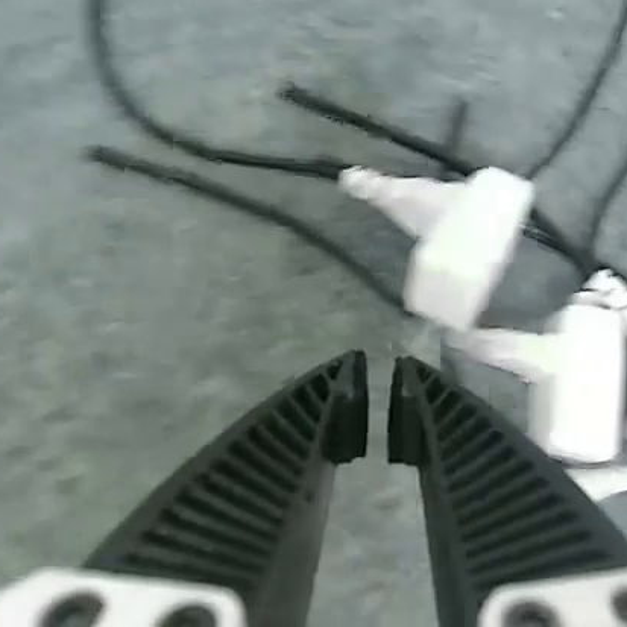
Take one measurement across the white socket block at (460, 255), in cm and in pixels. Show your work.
Actual size ~ 5.1 cm
Opposite edges: (429, 319), (503, 171)
Apparent size = sqrt((503 - 429)**2 + (319 - 171)**2) = 165 px
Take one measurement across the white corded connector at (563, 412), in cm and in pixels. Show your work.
Actual size ~ 4.0 cm
Opposite edges: (537, 334), (580, 460)
Apparent size = sqrt((580 - 537)**2 + (460 - 334)**2) = 133 px
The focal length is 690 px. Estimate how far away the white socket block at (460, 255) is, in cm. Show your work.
Depth = focal length * actual size / apparent size = 690 * 5.1 / 165 = 21.3 cm
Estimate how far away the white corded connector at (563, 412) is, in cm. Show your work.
Depth = focal length * actual size / apparent size = 690 * 4.0 / 133 = 20.8 cm
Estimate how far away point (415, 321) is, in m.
0.237
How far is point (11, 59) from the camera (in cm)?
22.9
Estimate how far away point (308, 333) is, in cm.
22.5
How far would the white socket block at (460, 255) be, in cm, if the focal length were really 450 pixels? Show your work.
Depth = focal length * actual size / apparent size = 450 * 5.1 / 165 = 13.9 cm
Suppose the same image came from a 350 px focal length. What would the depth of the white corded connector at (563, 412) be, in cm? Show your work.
Depth = focal length * actual size / apparent size = 350 * 4.0 / 133 = 10.5 cm
